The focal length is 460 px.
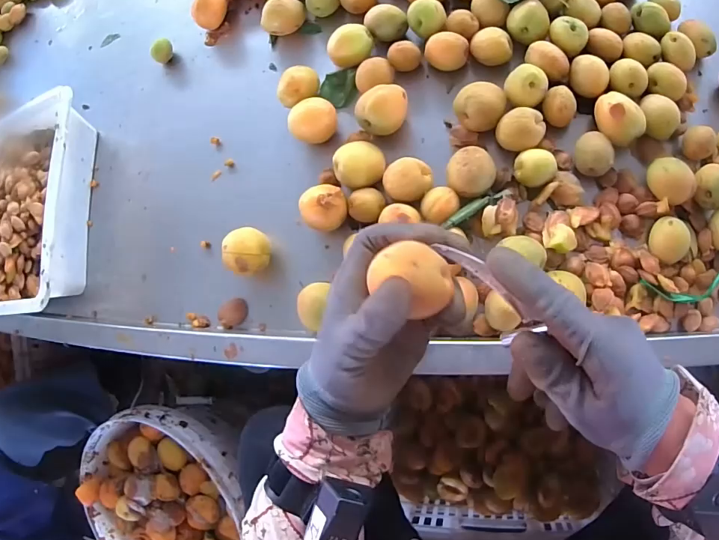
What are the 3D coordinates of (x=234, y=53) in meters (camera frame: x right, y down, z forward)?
(-0.161, -0.264, 0.509)

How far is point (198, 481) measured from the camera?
0.584 meters

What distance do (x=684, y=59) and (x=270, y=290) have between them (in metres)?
0.486

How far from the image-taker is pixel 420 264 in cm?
25.3

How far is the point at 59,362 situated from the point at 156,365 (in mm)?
236

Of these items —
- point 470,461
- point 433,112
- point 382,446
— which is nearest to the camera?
point 382,446

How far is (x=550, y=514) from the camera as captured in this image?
52.9 cm

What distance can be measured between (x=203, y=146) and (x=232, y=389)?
490 mm

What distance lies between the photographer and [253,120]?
0.490m

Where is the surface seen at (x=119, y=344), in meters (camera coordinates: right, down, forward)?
(-0.254, 0.077, 0.432)

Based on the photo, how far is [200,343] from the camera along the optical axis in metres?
0.410

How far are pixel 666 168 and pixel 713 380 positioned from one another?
1.828 ft

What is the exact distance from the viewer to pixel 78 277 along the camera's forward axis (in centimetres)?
50.3

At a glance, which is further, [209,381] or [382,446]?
[209,381]

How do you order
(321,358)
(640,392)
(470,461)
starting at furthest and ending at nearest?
(470,461)
(321,358)
(640,392)

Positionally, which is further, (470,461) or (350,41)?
(470,461)

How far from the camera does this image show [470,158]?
0.377m

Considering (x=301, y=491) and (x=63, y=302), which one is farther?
(x=63, y=302)

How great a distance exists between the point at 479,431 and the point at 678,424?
40.9 centimetres

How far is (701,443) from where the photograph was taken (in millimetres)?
198

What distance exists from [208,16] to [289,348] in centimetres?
41.6

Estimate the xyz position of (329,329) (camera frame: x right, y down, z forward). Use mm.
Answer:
(-19, 36, 280)

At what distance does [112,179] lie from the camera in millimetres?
528
